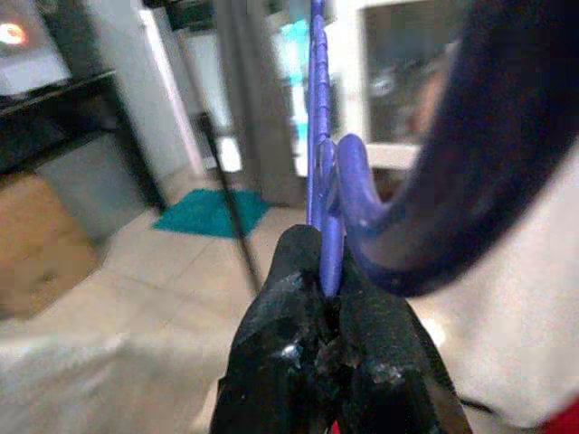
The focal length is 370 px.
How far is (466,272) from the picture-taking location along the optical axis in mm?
65

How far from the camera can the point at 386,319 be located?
65mm

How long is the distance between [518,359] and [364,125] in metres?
0.605

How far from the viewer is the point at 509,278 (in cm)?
45.4

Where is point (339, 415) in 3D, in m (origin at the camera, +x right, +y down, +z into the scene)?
(0.009, 0.035, 0.063)

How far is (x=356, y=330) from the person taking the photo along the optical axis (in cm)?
6.3

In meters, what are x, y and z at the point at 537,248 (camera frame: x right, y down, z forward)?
(0.278, 0.039, 0.407)

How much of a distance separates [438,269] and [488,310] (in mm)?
520

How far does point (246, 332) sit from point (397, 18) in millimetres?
903

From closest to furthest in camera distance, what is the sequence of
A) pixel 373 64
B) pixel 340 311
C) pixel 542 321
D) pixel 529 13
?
pixel 529 13 → pixel 340 311 → pixel 542 321 → pixel 373 64

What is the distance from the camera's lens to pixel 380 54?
88.1 centimetres

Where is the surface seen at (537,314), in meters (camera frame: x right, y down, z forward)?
(0.302, 0.123, 0.442)

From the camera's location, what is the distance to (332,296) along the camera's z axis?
0.071 metres

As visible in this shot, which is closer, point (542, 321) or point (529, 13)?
point (529, 13)

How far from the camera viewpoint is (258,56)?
117.1cm

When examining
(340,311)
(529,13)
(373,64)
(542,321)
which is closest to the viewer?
(529,13)

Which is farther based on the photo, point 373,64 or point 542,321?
point 373,64

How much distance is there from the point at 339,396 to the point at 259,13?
4.110 feet

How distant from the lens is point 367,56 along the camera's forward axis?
0.871 meters

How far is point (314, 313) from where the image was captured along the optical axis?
65 mm

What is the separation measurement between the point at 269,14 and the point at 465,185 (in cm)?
127.9
